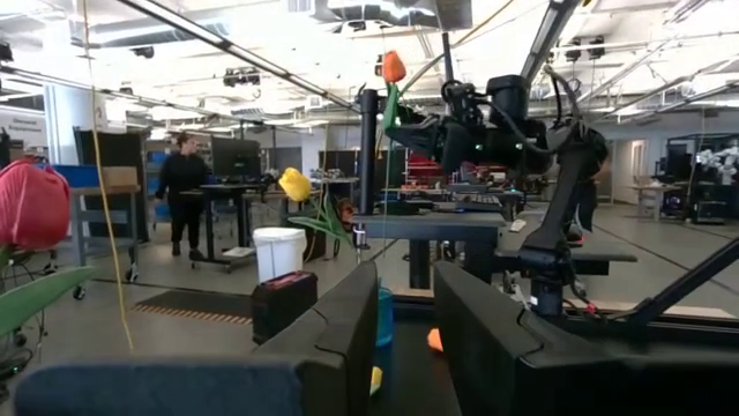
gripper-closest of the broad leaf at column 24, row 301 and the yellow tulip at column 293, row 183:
broad leaf
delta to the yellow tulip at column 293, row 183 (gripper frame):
left by 0.119 m / down by 0.082 m / forward by 0.393 m
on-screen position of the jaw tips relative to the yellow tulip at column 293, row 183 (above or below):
below
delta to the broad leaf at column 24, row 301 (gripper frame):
left by 0.180 m / down by 0.048 m / forward by 0.058 m
